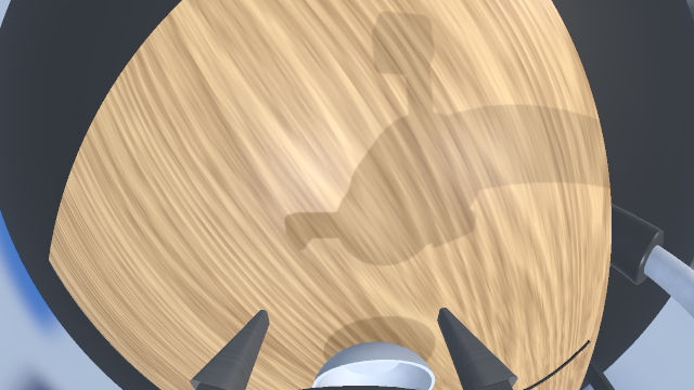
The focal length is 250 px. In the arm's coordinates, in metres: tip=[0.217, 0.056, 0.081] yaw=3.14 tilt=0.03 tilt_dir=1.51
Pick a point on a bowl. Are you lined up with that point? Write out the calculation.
Bowl: at (376, 369)
Spot straight below the gripper: (352, 258)
Error right in the image ~ 0.022 m
Error up in the image ~ -0.134 m
Image right, in the arm's axes = (cos(yaw), sin(yaw)) = (cos(3.14), sin(3.14)) = (-1.000, 0.002)
Image up, in the arm's axes = (-sin(yaw), cos(yaw)) = (-0.002, -1.000)
Move = error right * image right + error up * image up = 0.022 * (-1.000, 0.002) + (-0.134) * (-0.002, -1.000) = (-0.022, 0.134) m
Target = tip + move = (0.217, 0.056) + (-0.022, 0.134) = (0.195, 0.190) m
Distance to move = sqrt((-0.022)**2 + 0.134**2) = 0.136 m
Lined up (within 0.02 m)? 0.136 >= 0.02, so no
